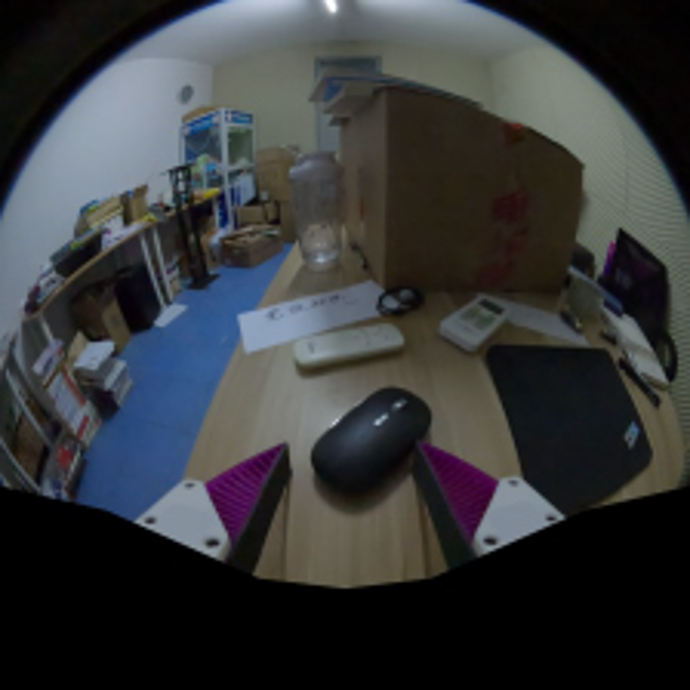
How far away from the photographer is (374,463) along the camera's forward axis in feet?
0.534

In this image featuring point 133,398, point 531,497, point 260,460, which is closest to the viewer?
point 531,497

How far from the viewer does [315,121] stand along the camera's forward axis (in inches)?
94.54

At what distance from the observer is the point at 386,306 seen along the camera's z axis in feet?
1.175

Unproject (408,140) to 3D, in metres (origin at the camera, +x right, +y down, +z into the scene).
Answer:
(0.077, -0.251, 0.253)

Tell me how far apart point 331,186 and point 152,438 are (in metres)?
1.241

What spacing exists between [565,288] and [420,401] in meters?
0.527

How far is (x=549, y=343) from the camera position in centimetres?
29.8

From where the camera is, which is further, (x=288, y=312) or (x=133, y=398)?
(x=133, y=398)

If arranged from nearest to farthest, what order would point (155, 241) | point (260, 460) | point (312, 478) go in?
point (260, 460) → point (312, 478) → point (155, 241)

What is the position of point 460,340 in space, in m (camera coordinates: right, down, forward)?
(0.129, -0.004, 0.284)

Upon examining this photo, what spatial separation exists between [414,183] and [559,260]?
0.329 m

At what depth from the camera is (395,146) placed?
0.260 metres

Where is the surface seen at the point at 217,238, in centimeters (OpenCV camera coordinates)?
(-131.0, -107.8, 237.9)

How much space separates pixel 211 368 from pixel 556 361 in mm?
1458

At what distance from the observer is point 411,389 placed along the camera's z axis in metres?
0.248

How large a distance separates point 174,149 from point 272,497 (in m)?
3.416

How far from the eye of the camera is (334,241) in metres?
0.444

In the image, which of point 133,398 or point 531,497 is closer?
point 531,497

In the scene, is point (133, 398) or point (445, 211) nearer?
point (445, 211)

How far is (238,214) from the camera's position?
262.6 centimetres

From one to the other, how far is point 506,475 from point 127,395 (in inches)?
65.70

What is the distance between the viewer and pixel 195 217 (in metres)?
1.919
